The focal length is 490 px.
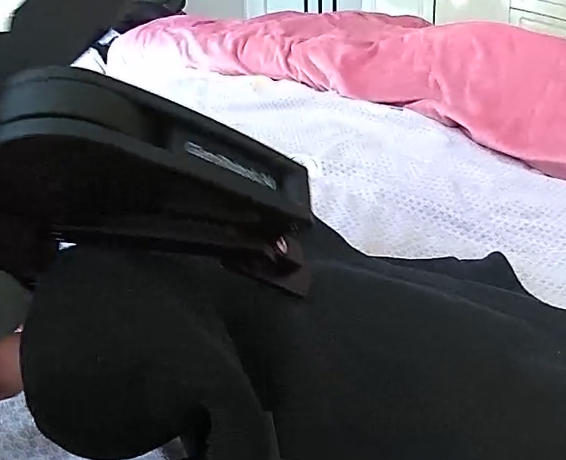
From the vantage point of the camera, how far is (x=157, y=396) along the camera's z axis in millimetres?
89

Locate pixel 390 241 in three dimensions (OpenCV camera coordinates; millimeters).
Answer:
(69, 6, 309)

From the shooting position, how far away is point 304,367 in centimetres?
17.5

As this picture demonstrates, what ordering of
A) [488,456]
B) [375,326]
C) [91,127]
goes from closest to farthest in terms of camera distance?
[91,127] < [488,456] < [375,326]

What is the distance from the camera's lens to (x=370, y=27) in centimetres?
83.3

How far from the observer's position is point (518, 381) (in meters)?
0.17

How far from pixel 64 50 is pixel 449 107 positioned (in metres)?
0.50

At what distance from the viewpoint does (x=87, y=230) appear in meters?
0.09

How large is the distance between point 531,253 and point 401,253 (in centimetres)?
9.8

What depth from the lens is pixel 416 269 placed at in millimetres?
258

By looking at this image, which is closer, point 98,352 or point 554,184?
point 98,352

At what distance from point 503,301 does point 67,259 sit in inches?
8.55

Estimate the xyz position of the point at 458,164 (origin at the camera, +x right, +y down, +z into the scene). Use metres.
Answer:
(0.163, -0.064, 0.433)

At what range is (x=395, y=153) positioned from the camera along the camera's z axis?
446 mm

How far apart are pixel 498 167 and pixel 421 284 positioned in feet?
0.85

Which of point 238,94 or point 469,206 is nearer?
point 469,206

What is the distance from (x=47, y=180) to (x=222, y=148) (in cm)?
3.6

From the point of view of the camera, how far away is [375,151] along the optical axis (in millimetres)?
450

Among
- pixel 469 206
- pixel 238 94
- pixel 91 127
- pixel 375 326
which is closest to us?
pixel 91 127

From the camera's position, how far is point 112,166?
0.08 meters

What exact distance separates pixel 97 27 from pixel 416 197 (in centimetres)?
28.7

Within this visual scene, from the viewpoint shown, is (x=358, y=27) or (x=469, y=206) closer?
(x=469, y=206)

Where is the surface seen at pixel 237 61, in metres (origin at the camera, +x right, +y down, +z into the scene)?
(-0.072, -0.287, 0.793)
